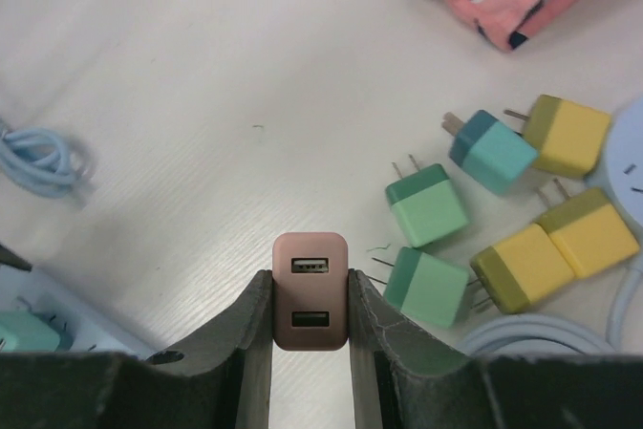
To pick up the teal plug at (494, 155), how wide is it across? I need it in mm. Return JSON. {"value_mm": 39}
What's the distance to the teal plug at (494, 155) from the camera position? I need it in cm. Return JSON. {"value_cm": 24.6}
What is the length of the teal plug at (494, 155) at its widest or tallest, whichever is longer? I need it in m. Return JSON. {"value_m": 0.062}
